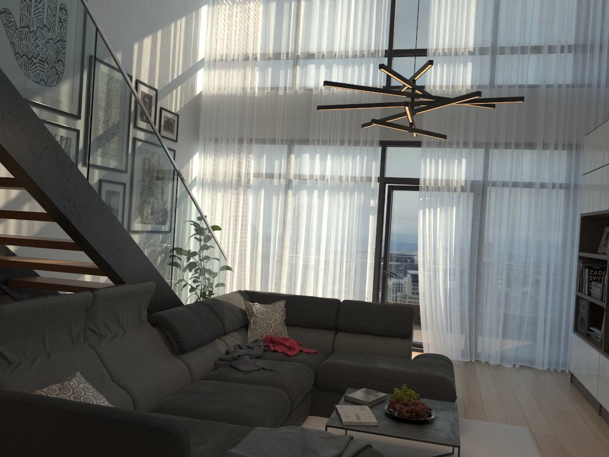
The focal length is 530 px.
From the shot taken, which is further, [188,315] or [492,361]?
[492,361]

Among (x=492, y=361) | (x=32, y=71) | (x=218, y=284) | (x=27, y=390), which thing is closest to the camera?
(x=27, y=390)

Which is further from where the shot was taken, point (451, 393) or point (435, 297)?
point (435, 297)

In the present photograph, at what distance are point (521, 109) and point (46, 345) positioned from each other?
5.22 m

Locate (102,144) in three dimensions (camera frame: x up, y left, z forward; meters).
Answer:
(0.50, 1.21, 3.16)

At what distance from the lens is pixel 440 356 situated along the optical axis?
14.5ft

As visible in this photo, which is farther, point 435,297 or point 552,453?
point 435,297

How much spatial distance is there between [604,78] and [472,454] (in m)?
4.26

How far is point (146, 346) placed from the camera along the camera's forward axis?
3.25 m

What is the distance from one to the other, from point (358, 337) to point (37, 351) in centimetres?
266

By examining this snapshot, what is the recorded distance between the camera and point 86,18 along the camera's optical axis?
2.96 m

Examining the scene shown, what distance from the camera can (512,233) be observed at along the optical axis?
19.1 ft

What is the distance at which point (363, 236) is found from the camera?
20.2 feet

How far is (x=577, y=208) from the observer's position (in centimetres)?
560

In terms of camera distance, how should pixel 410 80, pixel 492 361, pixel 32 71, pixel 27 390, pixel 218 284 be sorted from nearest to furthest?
pixel 27 390
pixel 32 71
pixel 410 80
pixel 218 284
pixel 492 361

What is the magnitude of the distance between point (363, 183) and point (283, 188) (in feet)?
3.16

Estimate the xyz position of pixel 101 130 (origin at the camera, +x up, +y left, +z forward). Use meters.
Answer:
(0.58, 1.21, 3.15)

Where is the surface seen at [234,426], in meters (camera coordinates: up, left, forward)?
(-0.96, 0.34, 2.57)

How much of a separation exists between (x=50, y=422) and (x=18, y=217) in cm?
148

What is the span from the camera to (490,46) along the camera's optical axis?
19.2 ft

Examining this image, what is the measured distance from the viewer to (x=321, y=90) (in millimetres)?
6492

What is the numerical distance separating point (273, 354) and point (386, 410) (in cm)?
125

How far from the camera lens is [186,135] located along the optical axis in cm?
656
